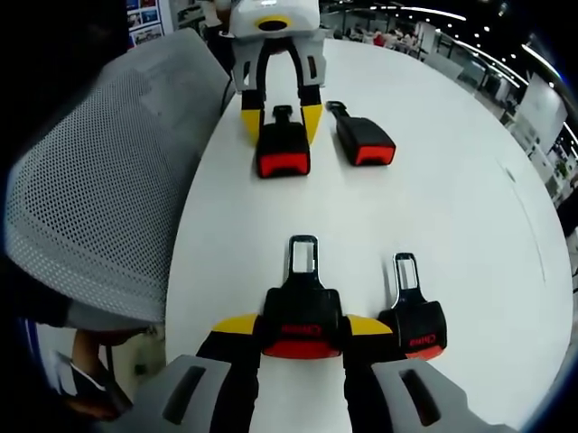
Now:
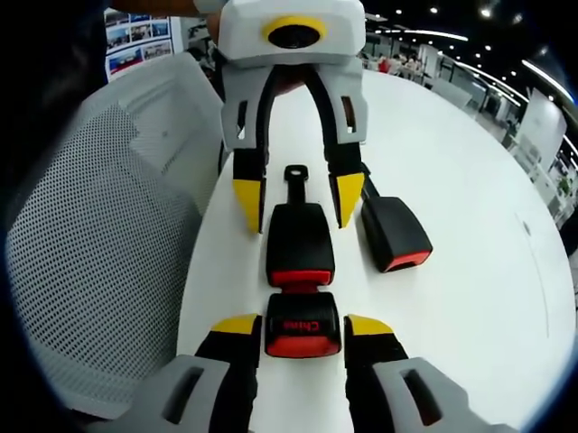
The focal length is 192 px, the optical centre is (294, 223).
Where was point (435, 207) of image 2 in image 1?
[407, 135]
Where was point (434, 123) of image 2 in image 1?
[418, 84]
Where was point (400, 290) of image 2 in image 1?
[373, 182]
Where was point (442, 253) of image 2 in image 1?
[414, 165]
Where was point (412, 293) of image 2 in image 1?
[384, 186]
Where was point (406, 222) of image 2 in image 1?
[371, 129]
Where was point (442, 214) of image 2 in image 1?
[414, 140]
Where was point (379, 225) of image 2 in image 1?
[348, 131]
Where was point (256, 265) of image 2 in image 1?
[251, 165]
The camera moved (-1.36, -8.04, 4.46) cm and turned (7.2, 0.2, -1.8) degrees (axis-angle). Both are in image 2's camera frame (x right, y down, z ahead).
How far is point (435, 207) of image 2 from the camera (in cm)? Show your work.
Match in image 1: (407, 135)
Lens distortion: too large to triangulate
Estimated depth ≈ 21.4 cm
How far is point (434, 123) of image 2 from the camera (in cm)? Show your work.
Match in image 1: (418, 84)
Lens distortion: too large to triangulate
Estimated depth ≈ 42.7 cm
